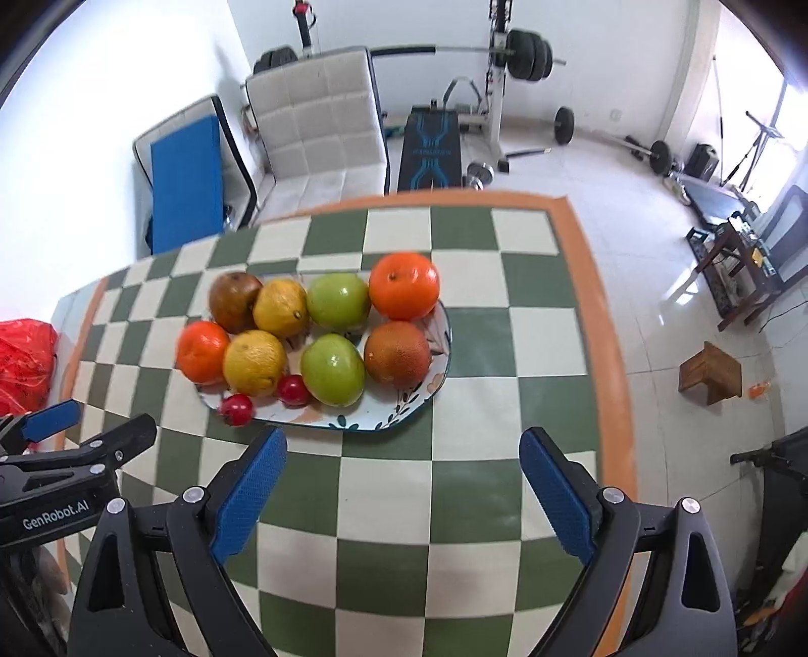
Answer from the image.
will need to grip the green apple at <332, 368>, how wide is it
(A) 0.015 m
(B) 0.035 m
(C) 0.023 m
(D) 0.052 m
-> D
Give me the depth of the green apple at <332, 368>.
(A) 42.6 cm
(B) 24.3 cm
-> B
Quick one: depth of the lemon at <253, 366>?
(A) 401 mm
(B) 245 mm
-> B
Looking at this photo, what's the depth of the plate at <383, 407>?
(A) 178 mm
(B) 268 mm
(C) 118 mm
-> B
